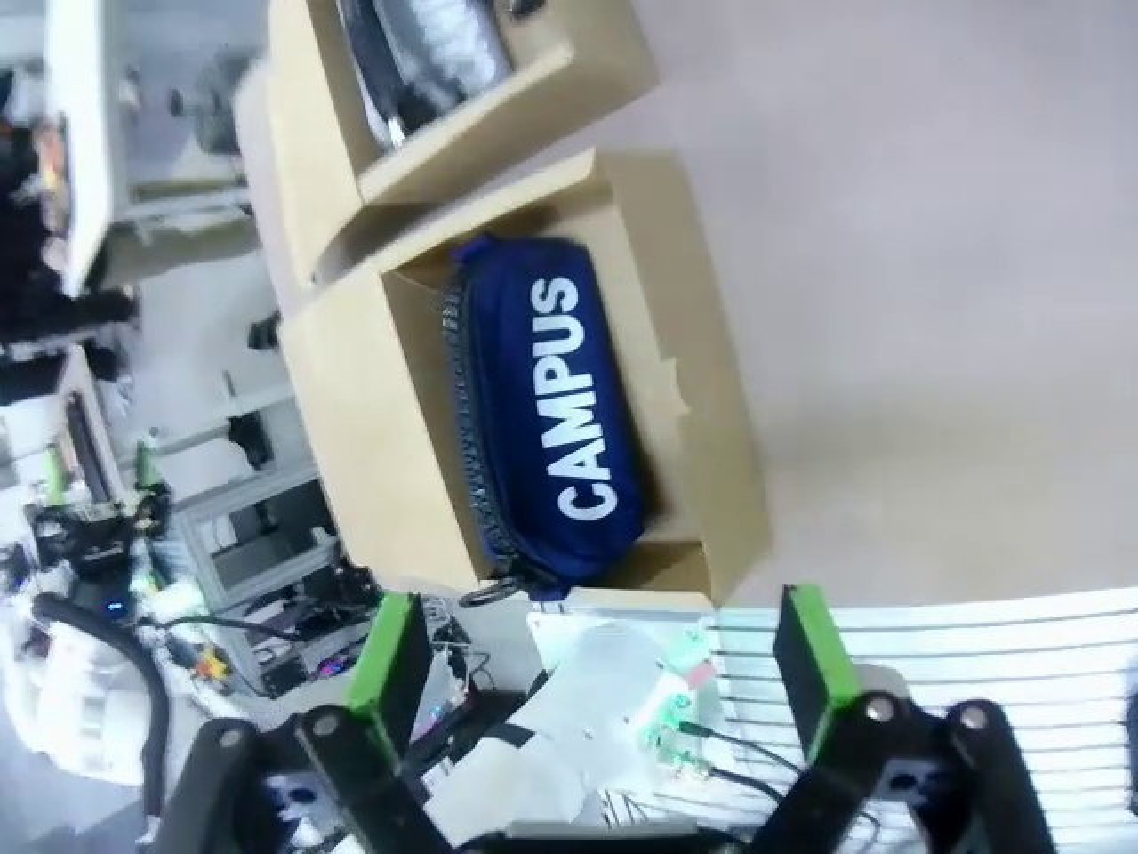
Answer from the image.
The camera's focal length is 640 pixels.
the blue pouch at (539, 401) span	8 inches.
the blue pouch at (539, 401) depth estimate	15 inches.
distance camera to the box at (365, 351)	17 inches.
